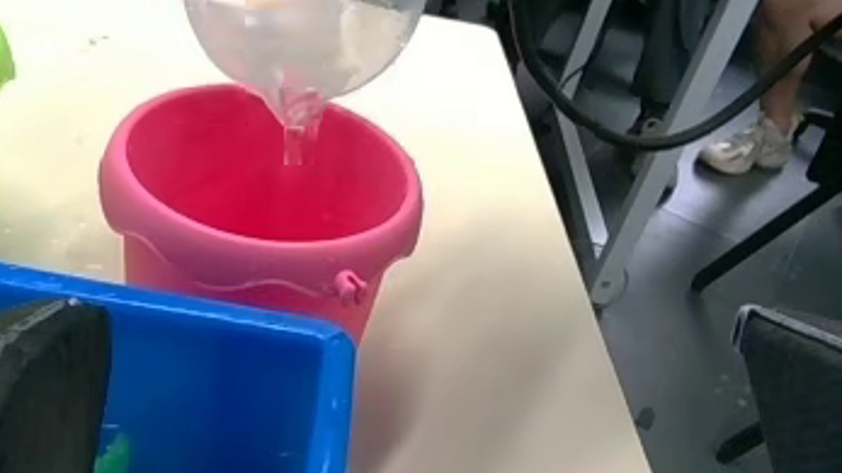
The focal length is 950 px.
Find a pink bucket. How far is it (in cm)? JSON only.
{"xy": [214, 178], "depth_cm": 35.6}
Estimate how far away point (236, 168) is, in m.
0.359
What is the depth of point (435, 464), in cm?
35.4
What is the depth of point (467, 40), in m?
0.626
